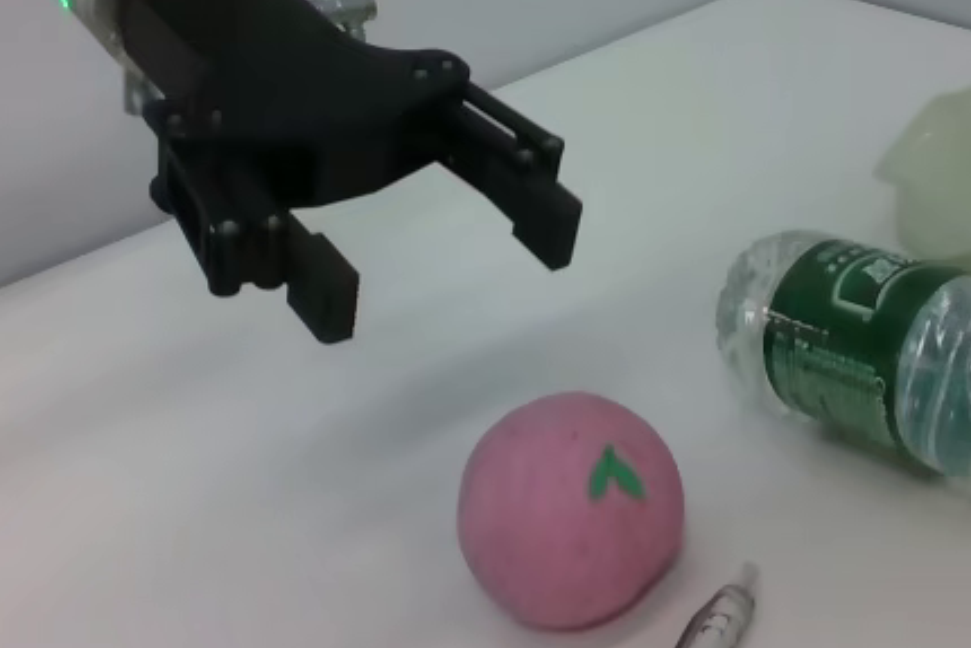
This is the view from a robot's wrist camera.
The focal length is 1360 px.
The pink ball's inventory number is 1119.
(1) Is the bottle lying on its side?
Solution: Yes, it is.
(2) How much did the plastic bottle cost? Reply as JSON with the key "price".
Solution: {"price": "cannot be determined from the photo"}
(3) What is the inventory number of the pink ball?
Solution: The pink ball's inventory number is 1119.
(4) What's the grasp width for the peach @ [570, 509]? [millimeters]
Solution: 68 millimetres
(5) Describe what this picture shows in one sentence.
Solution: A black robotic gripper hovers over a white surface holding a pink ball with a green leaf mark, a clear plastic bottle with a green label, the tip of a pen, and part of a pale green object.
